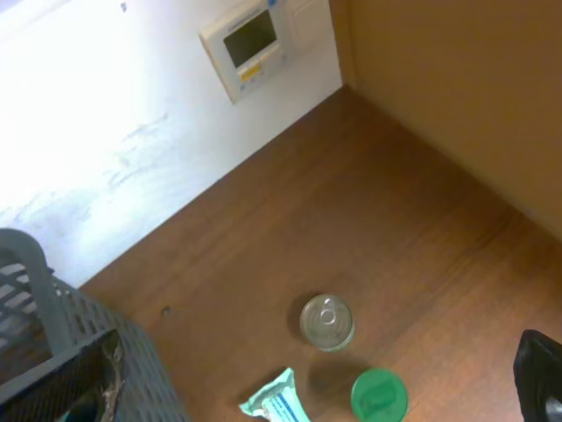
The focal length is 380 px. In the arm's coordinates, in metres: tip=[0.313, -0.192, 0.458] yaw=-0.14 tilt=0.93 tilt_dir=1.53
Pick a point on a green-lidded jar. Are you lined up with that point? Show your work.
Green-lidded jar: at (379, 397)
Going straight down, the gripper lands at: (371, 400)
Offset right in the image ~ 0.010 m
Offset up in the image ~ 0.002 m
Image right, in the arm's axes = (cos(yaw), sin(yaw)) = (cos(-0.14), sin(-0.14)) = (0.990, -0.140)
Image up, in the arm's axes = (-sin(yaw), cos(yaw)) = (0.140, 0.990)
Move = offset right * image right + offset up * image up = 0.010 * (0.990, -0.140) + 0.002 * (0.140, 0.990) = (0.010, 0.001) m
Target = tip + move = (0.313, -0.192) + (0.010, 0.001) = (0.323, -0.191) m
Length of the move = sqrt(0.010**2 + 0.001**2) = 0.010 m
Lined up (within 0.02 m)? 0.010 < 0.02, so yes
